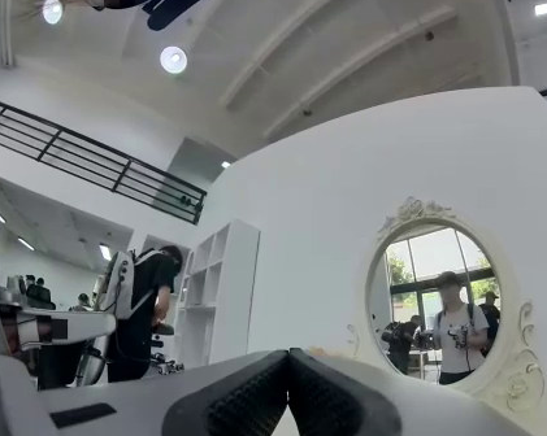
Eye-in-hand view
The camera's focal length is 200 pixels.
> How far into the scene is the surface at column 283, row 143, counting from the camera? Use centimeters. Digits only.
196.3
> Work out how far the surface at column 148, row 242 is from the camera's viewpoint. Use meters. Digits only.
2.924
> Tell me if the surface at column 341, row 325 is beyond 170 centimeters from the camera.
no
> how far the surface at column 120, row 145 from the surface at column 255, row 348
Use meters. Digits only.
4.465
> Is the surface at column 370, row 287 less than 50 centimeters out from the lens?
no
